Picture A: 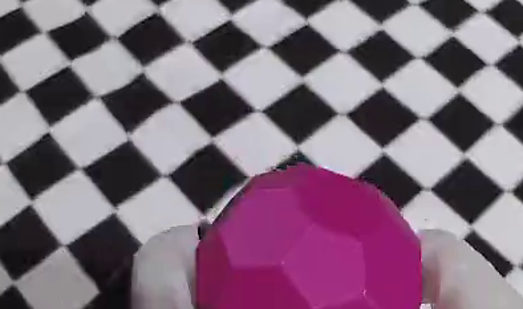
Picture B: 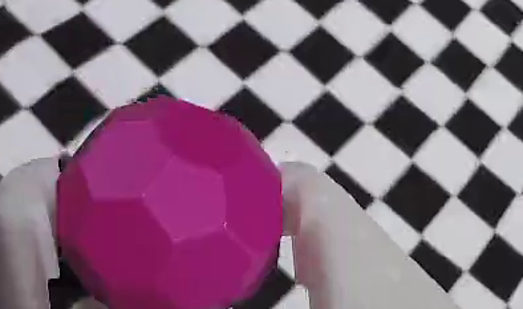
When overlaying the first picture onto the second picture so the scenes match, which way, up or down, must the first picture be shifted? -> Up
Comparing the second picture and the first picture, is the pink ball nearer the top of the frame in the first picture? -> No
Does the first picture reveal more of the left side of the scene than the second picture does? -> Yes
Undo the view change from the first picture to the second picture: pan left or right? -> Left
